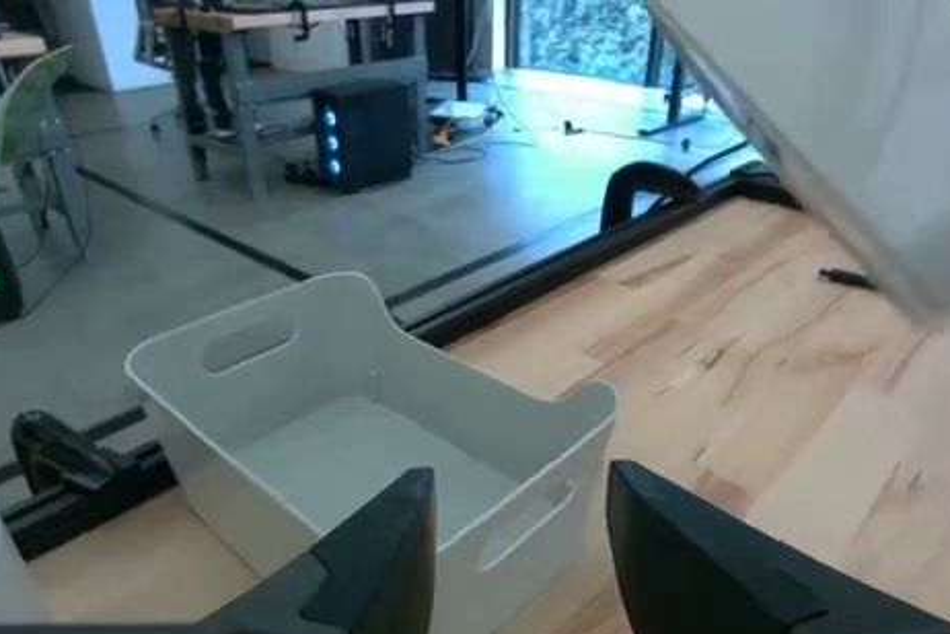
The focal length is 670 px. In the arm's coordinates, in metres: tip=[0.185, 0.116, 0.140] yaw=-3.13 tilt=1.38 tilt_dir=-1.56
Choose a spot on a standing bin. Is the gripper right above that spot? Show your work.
Standing bin: at (369, 445)
Where the gripper would land: below the picture
Gap right in the picture ~ -0.057 m
Gap up in the picture ~ 0.214 m
Picture right, in the arm's axes = (cos(yaw), sin(yaw)) = (cos(-3.13), sin(-3.13)) = (-1.000, -0.012)
Picture up, in the arm's axes = (-sin(yaw), cos(yaw)) = (0.012, -1.000)
Move = gap right * picture right + gap up * picture up = -0.057 * (-1.000, -0.012) + 0.214 * (0.012, -1.000) = (0.060, -0.213) m
Goal = tip + move = (0.185, 0.116) + (0.060, -0.213) = (0.245, -0.097) m
Length of the move = sqrt(0.060**2 + (-0.213)**2) = 0.221 m
Lined up (within 0.02 m)? 0.221 >= 0.02, so no
